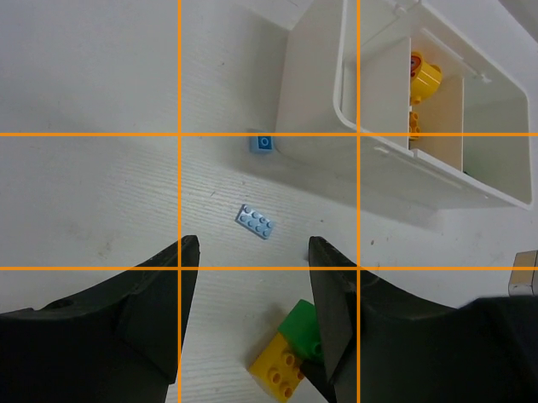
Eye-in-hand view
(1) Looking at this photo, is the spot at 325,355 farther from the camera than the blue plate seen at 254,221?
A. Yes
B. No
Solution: B
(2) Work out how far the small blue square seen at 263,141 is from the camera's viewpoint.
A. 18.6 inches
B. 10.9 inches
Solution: B
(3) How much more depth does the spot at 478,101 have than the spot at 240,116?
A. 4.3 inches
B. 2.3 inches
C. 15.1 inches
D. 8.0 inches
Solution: A
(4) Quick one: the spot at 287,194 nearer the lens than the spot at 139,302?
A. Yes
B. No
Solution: B
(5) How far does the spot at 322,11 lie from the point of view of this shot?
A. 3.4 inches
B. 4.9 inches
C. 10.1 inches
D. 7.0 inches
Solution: C
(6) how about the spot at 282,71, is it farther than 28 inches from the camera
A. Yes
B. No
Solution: B
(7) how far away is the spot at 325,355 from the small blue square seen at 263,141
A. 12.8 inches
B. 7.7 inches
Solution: B
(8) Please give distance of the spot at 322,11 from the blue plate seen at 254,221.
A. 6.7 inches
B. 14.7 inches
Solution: A
